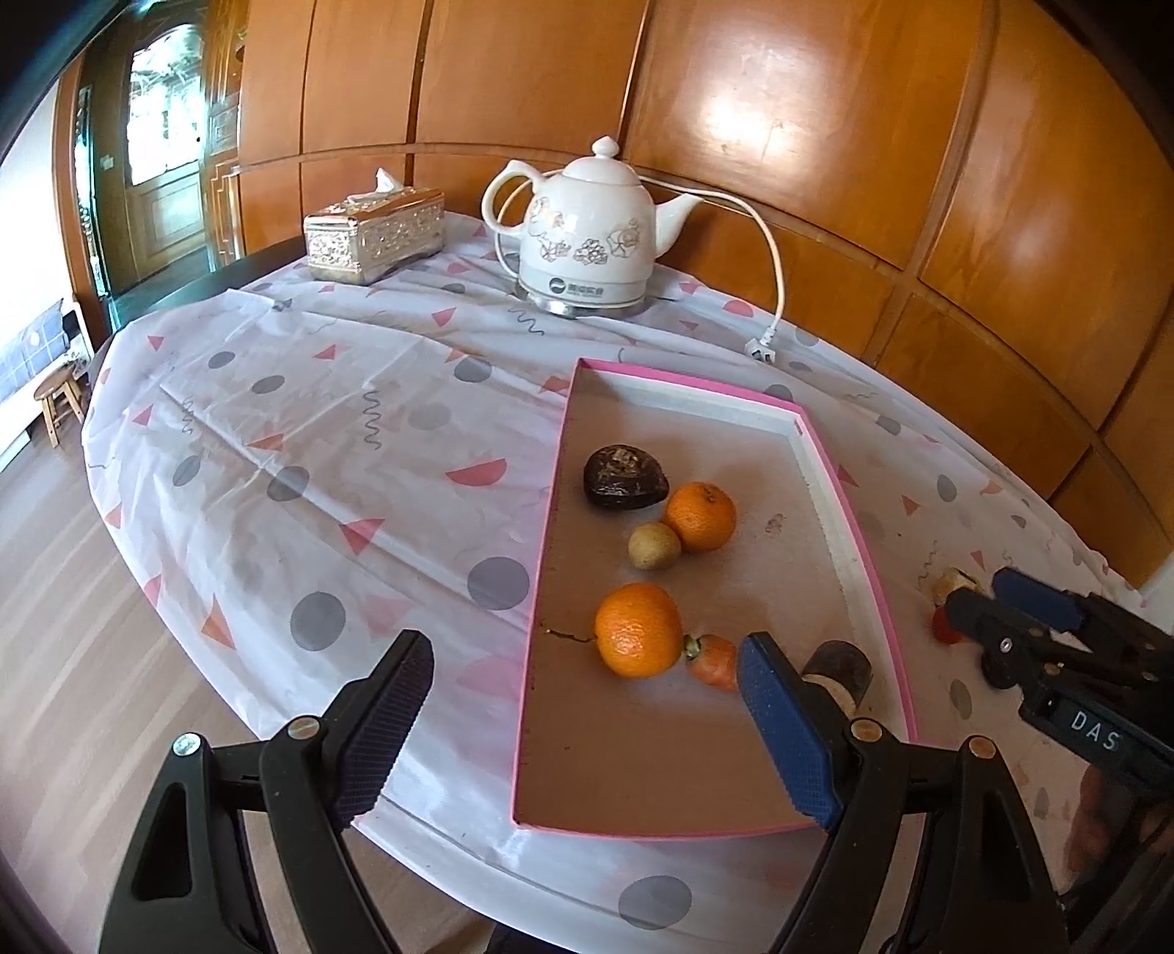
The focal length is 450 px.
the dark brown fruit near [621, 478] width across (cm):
4.6
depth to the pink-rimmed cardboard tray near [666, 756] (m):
0.170
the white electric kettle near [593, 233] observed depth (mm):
375
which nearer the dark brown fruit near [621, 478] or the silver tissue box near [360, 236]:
dark brown fruit
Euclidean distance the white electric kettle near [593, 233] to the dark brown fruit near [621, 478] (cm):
28.2
